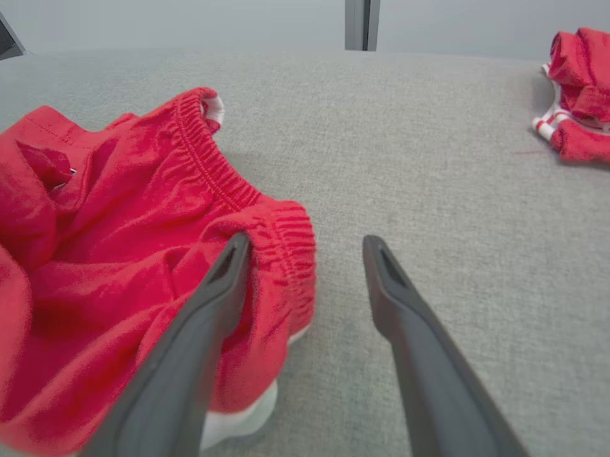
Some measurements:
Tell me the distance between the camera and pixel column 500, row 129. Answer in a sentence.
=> It's 22.0 centimeters away.
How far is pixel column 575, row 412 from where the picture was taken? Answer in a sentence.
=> The camera is 11.3 centimeters from pixel column 575, row 412.
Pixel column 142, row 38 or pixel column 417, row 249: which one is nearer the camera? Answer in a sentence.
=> Pixel column 417, row 249 is the nearer one.
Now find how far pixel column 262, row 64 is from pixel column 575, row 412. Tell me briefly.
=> Somewhere around 36.8 centimeters.
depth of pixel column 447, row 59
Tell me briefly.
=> Around 32.3 centimeters.
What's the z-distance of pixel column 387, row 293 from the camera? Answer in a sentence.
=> That's 8.1 centimeters.
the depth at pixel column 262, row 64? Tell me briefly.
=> 33.5 centimeters or so.
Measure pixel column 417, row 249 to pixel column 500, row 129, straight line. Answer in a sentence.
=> It comes to 13.2 centimeters.
